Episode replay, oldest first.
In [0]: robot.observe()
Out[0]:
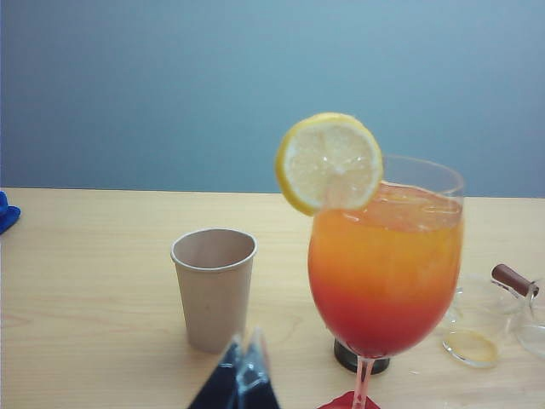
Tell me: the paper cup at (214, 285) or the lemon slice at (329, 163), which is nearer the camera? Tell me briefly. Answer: I'd say the lemon slice.
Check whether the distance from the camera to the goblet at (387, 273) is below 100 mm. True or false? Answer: false
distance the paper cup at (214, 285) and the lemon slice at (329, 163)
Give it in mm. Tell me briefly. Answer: roughly 173 mm
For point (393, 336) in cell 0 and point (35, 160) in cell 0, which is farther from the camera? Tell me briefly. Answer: Point (35, 160) in cell 0 is more distant.
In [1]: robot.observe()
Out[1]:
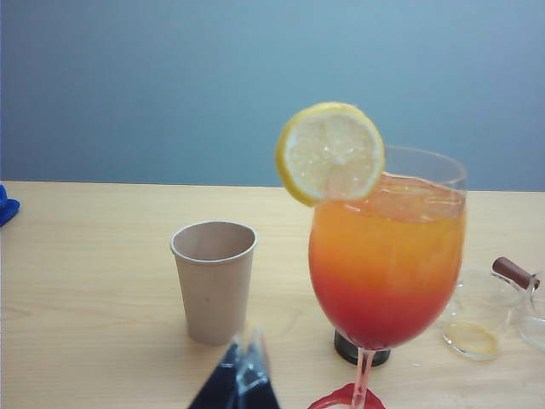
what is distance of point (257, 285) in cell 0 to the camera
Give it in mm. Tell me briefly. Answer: 452 mm or so.
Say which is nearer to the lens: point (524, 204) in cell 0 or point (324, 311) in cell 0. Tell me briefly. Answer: Point (324, 311) in cell 0 is nearer the lens.
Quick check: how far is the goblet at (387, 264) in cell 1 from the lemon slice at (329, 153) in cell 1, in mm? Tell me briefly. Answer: They're about 57 mm apart.
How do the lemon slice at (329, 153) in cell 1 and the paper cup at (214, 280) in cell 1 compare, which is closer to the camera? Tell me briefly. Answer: Pretty sure it's the lemon slice.
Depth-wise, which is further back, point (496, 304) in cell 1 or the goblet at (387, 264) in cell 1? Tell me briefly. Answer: Point (496, 304) in cell 1, it's more distant.
